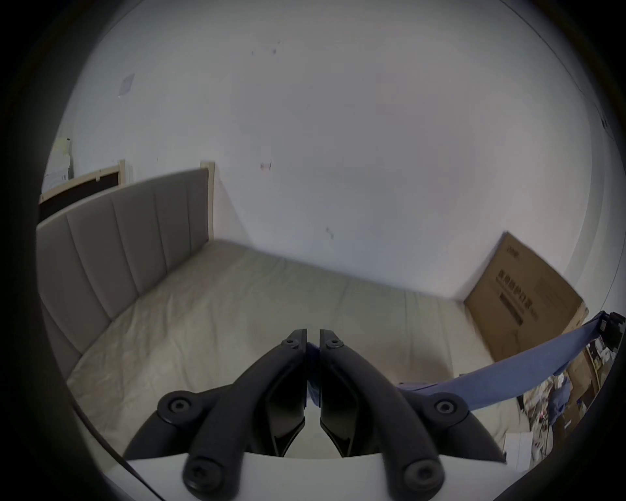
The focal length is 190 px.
[request] Find the distance between the surface at column 282, row 304 and the surface at column 415, row 177. Give it in millimeters.
[reply] 698
[request] Find the distance between the surface at column 397, row 111 and the surface at column 228, row 260. Give it in millimeters.
[reply] 916
[request] Find the distance between the surface at column 231, row 121 and the surface at column 319, row 296. Give it in millimeters.
[reply] 835
[request] From the camera, how far is the surface at column 231, row 121, in millimeters?
[reply] 635
[request] How far does the camera sit from the surface at column 318, row 190, in millimeters?
[reply] 726
